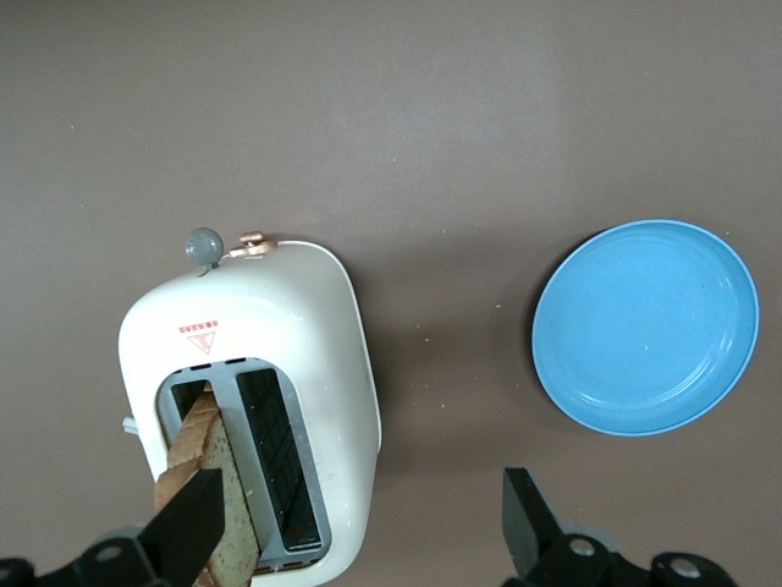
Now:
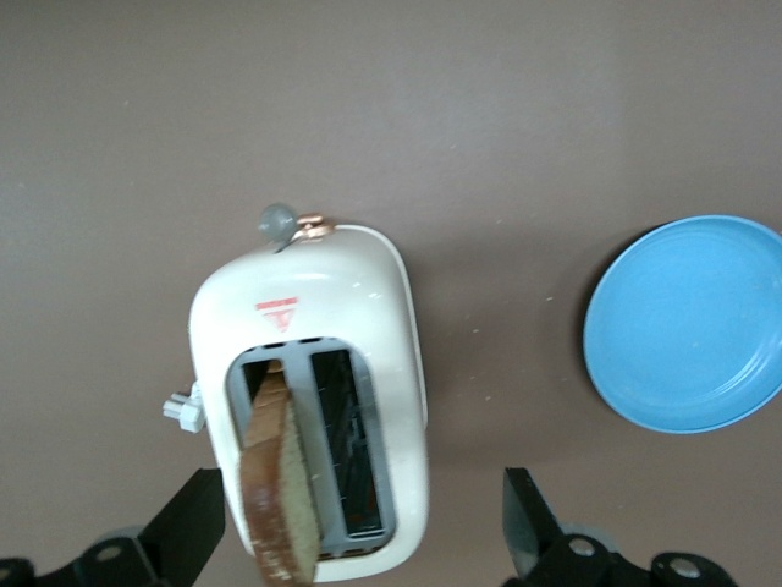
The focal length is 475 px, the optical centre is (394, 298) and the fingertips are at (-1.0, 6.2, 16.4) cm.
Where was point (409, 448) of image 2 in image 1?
[340, 462]
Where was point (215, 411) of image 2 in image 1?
[148, 432]
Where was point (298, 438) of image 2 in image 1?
[230, 455]
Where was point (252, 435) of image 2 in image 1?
[174, 457]
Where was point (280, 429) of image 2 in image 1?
[202, 450]
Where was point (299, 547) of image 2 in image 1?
[224, 564]
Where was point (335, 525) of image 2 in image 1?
[273, 539]
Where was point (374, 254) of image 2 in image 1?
[301, 274]
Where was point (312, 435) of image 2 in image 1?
[244, 452]
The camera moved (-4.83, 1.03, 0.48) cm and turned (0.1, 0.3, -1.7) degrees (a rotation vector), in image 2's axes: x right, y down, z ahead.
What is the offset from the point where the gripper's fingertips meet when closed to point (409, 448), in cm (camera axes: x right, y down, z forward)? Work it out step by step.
Same point in image 1: (340, 462)
Lens distortion: small
With the camera's turn undone = (340, 462) rotated by (-0.1, -0.3, 1.7) degrees = (333, 461)
Disparity in x = 333 − 409 = -76 px
Pixels from centre = 333 − 394 = -61 px
Depth = (focal length × move right − pixels from centre × move ahead) / disparity = (475 × (-4.83) − (-61) × 0.48) / (-76) = (-2294.25 − (-29.28)) / (-76) = -2264.97 / (-76) = 29.8 cm
Right of the camera = (x − centre x) × depth / focal length = (409 − 394) × 29.8 / 475 = 0.9 cm
Down from the camera = (y − centre y) × depth / focal length = (448 − 298) × 29.8 / 475 = 9.4 cm
Offset = (right, down, depth) − fingertips = (0.9, 9.4, 29.8) − (-1.0, 6.2, 16.4) = (1.9, 3.2, 13.4) cm
If I closed now, would that point be between the fingertips? no
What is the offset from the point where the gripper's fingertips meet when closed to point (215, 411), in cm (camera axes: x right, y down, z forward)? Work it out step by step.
Same point in image 1: (148, 432)
Lens distortion: small
With the camera's turn undone = (148, 432) rotated by (-0.1, -0.3, 1.7) degrees = (141, 426)
Disparity in x = 141 − 215 = -74 px
Pixels from centre = 141 − 394 = -253 px
Depth = (focal length × move right − pixels from centre × move ahead) / disparity = (475 × (-4.83) − (-253) × 0.48) / (-74) = (-2294.25 − (-121.44)) / (-74) = -2172.81 / (-74) = 29.4 cm
Right of the camera = (x − centre x) × depth / focal length = (215 − 394) × 29.4 / 475 = -11.1 cm
Down from the camera = (y − centre y) × depth / focal length = (411 − 298) × 29.4 / 475 = 7.0 cm
Offset = (right, down, depth) − fingertips = (-11.1, 7.0, 29.4) − (-1.0, 6.2, 16.4) = (-10.1, 0.8, 13.0) cm
If I closed now, would that point be between the fingertips? no
